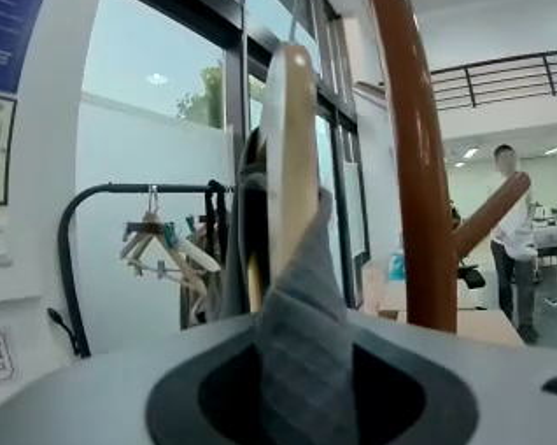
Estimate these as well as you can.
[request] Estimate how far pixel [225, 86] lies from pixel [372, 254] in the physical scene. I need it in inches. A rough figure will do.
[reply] 130 inches.
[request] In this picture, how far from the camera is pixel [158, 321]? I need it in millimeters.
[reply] 945 millimeters.
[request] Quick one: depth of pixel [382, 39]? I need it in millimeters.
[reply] 139 millimeters.
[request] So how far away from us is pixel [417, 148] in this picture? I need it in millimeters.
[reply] 139 millimeters.
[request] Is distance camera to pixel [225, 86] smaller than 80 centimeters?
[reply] No.
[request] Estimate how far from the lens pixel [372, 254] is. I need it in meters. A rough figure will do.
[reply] 3.90 meters.
